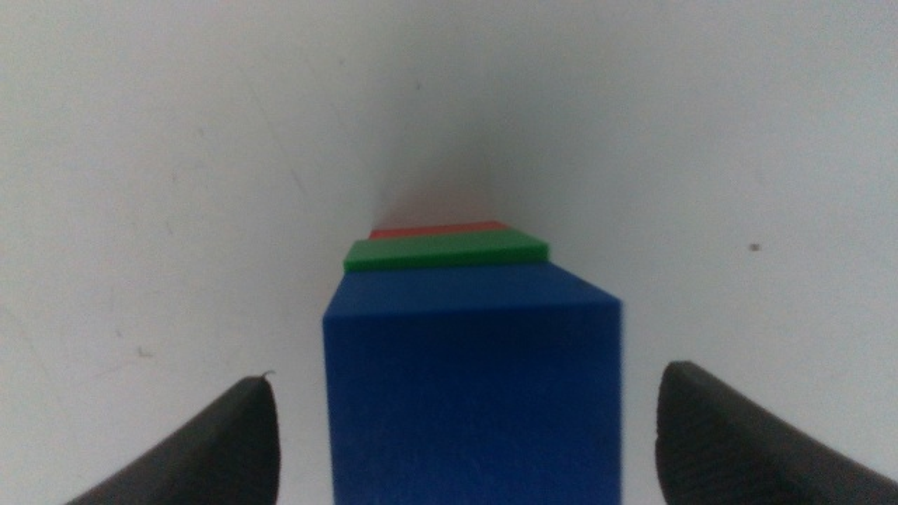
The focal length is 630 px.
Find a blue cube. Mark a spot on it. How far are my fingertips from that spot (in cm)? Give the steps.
Where the fingertips would meet: pixel (469, 418), depth ≈ 11.9 cm
Blue cube: pixel (472, 349), depth ≈ 13.9 cm
Ahead = object depth - fingertip depth = 13.9 - 11.9 = 2.0 cm
Right of the fingertips ≈ 0.1 cm
Down from the fingertips ≈ -1.0 cm
Straight-line distance = sqrt(ahead^2 + right^2 + down^2) = sqrt(2.0^2 + 0.1^2 + (-1.0)^2) = 2.2 cm
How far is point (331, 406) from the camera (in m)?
0.14
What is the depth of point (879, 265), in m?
0.26
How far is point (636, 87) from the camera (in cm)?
24.2
